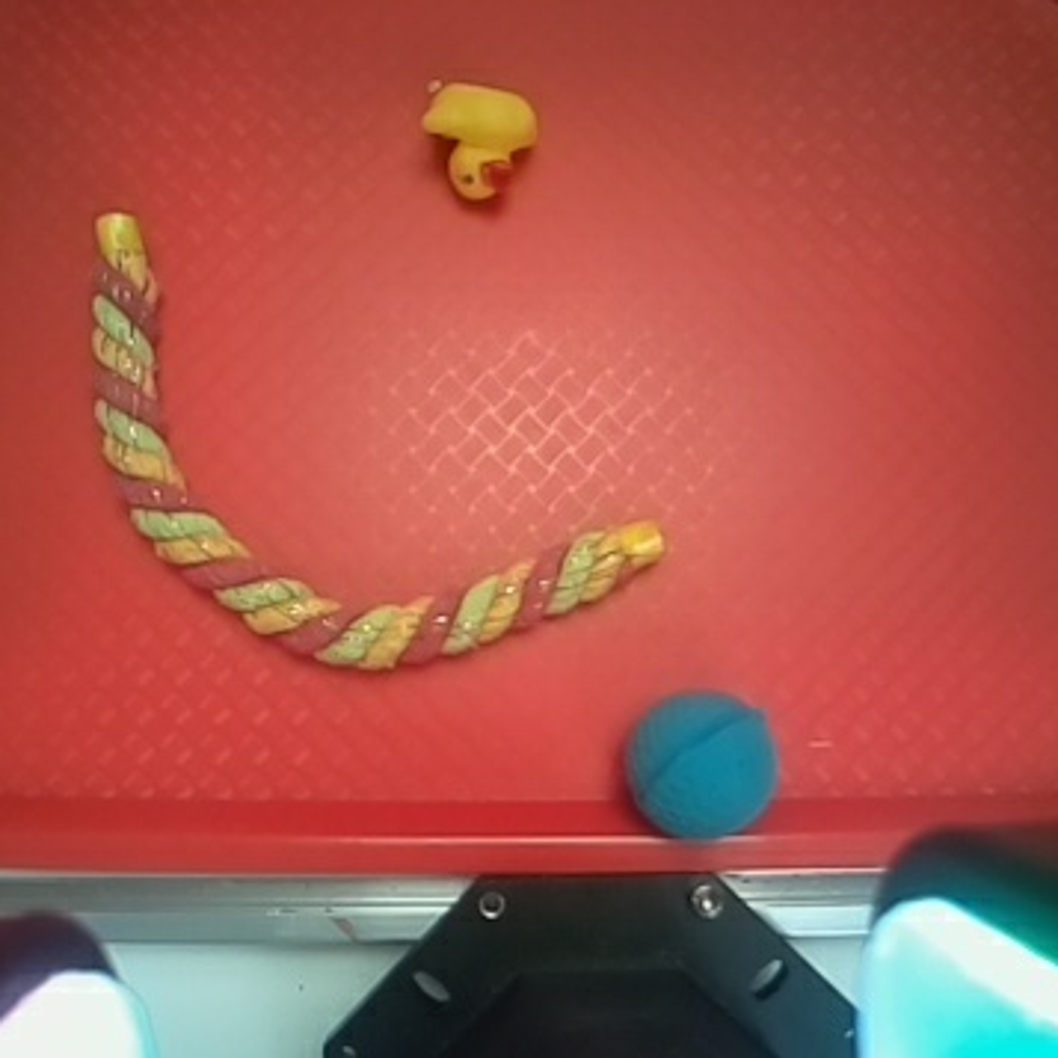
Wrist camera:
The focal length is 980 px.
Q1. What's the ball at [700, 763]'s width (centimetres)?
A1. 3.9

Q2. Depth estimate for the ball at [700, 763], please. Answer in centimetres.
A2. 24.5

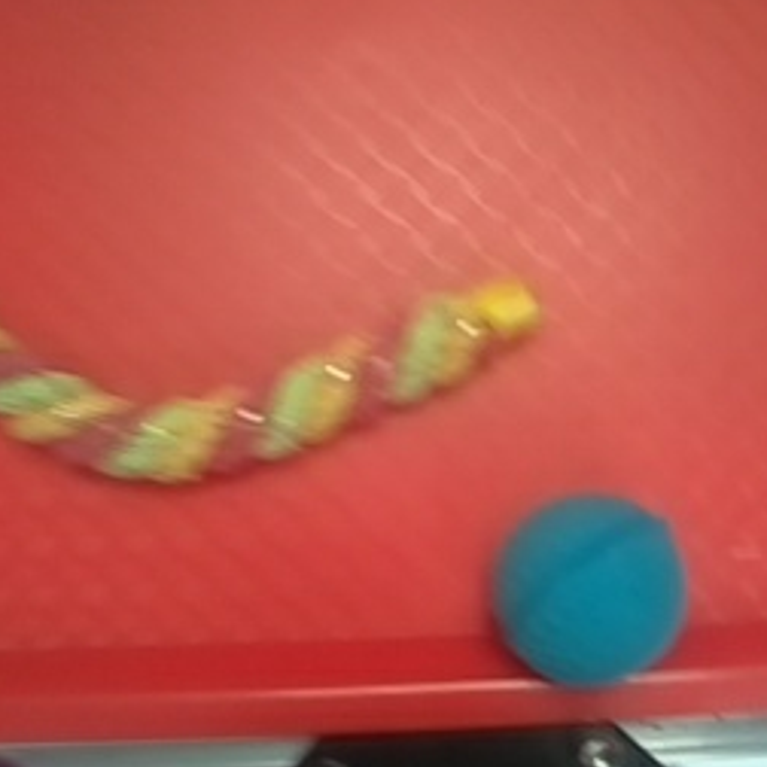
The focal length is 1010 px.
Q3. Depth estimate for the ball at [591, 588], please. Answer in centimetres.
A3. 19.2

